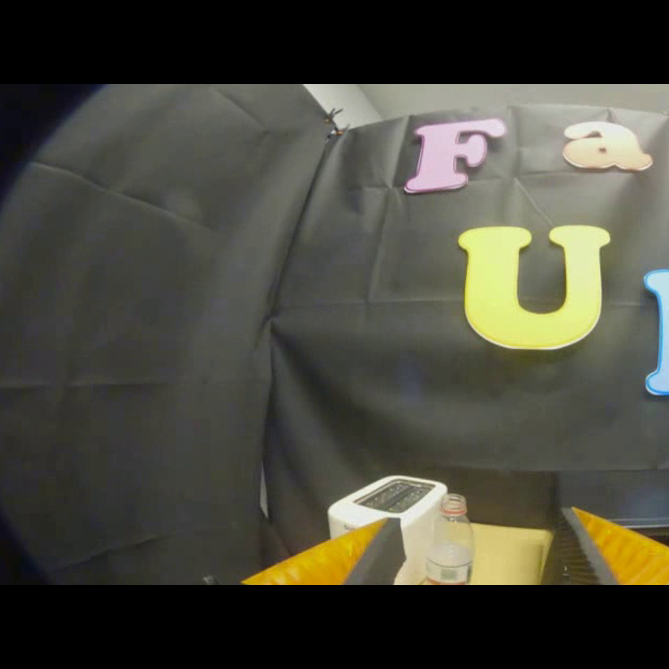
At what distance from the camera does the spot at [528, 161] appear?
735 mm
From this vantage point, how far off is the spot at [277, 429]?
896 mm
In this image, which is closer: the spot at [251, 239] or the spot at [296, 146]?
the spot at [251, 239]
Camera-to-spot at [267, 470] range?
911 mm
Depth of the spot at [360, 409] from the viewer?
826 mm
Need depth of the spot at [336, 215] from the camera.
994 mm
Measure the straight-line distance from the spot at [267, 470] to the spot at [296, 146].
1150 mm
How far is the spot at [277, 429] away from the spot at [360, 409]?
247 mm
